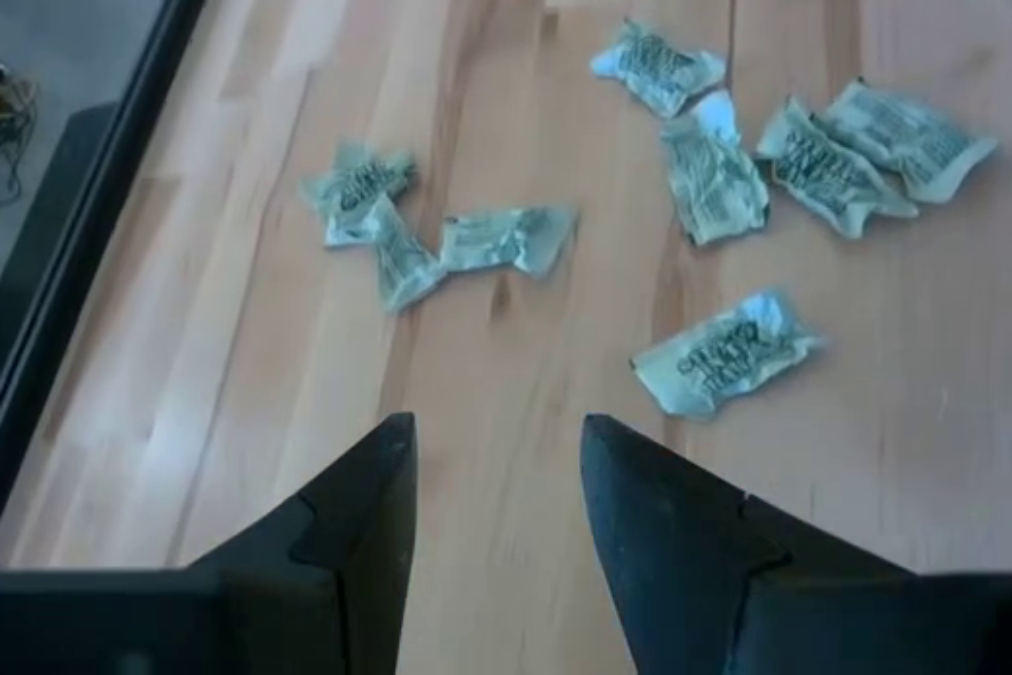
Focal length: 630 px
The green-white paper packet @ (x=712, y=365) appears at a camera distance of 205 mm.
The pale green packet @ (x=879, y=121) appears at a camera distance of 212 mm.
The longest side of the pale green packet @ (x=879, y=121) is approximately 48 mm.
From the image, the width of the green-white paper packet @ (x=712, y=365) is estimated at 27 mm.
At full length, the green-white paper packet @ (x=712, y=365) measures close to 51 mm.
